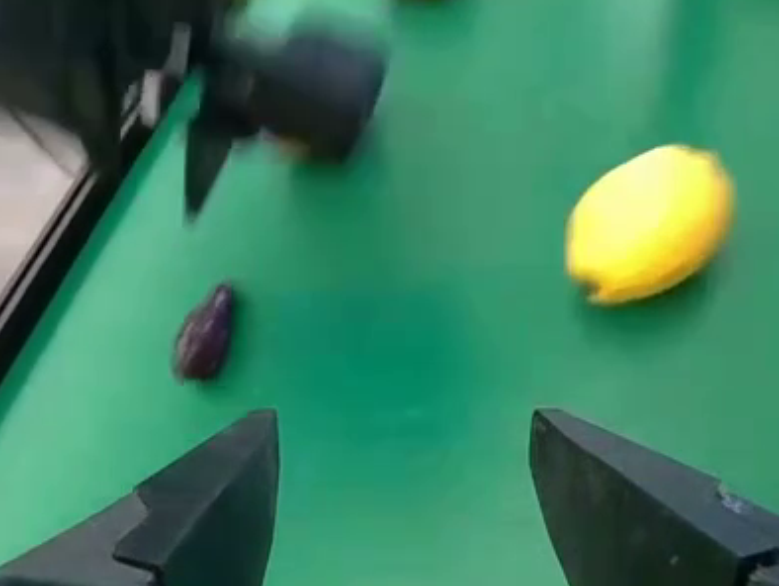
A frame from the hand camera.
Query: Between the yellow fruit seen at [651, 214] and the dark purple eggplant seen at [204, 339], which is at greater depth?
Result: The farther one is the dark purple eggplant.
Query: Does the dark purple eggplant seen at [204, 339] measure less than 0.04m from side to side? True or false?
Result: true
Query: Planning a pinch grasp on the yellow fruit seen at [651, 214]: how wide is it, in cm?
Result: Close to 6.7cm.
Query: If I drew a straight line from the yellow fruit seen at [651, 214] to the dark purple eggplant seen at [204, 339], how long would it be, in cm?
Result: Roughly 19.9cm.
